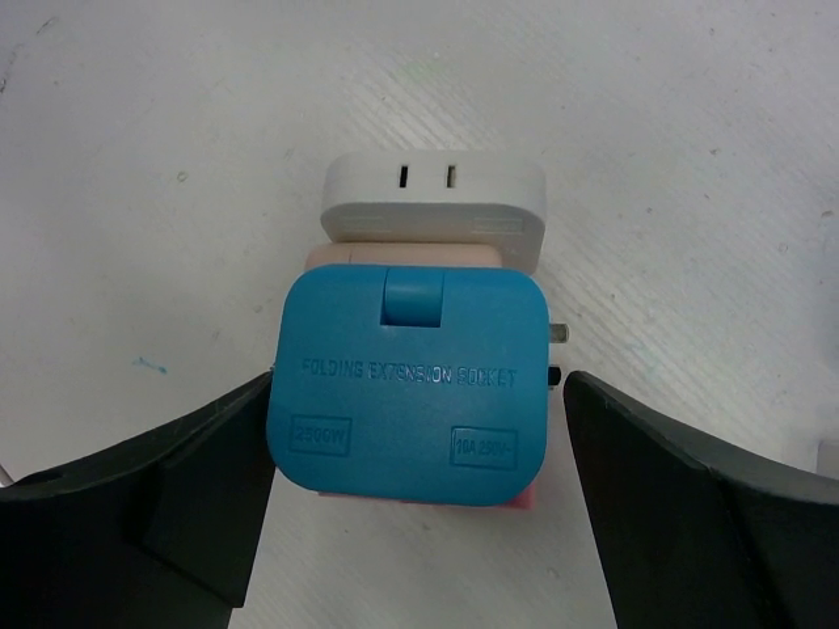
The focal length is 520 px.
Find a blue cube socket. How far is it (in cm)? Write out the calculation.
Pixel: (409, 389)
Edges: (273, 381), (546, 389)
Span in the image = sqrt((546 - 273)^2 + (389 - 381)^2) = 273 px
Real span ≈ 6.2 cm
Depth = focal length * real span / span in the image = 520 * 6.2 / 273 = 11.8 cm
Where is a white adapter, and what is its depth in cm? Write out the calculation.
Pixel: (441, 197)
Edges: (325, 182), (544, 218)
Span in the image = sqrt((544 - 325)^2 + (218 - 182)^2) = 222 px
Real span ≈ 6.0 cm
Depth = focal length * real span / span in the image = 520 * 6.0 / 222 = 14.1 cm
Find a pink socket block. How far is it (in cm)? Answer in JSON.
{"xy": [409, 254], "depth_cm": 14.0}
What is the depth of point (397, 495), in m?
0.112
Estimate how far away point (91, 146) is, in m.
0.218
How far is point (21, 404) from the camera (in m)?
0.221
